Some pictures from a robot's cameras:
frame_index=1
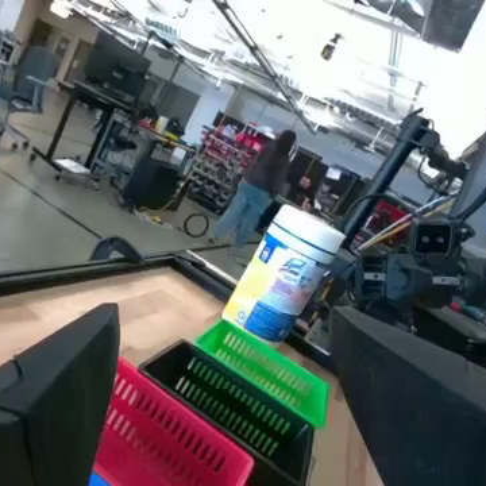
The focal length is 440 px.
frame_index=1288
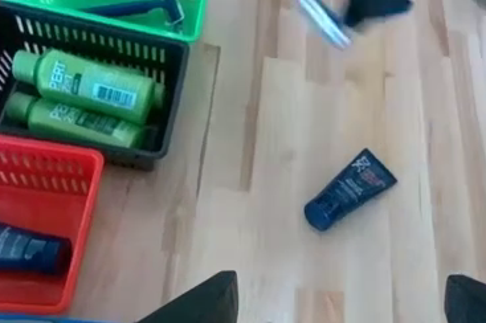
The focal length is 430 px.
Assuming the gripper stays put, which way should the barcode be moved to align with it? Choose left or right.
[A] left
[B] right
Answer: B
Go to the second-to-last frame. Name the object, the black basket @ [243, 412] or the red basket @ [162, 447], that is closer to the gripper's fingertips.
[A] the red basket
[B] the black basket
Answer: A
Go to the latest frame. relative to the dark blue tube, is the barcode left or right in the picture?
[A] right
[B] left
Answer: B
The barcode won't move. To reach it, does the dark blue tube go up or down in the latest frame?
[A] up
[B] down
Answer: A
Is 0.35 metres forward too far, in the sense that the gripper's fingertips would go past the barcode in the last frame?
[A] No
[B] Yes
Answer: B
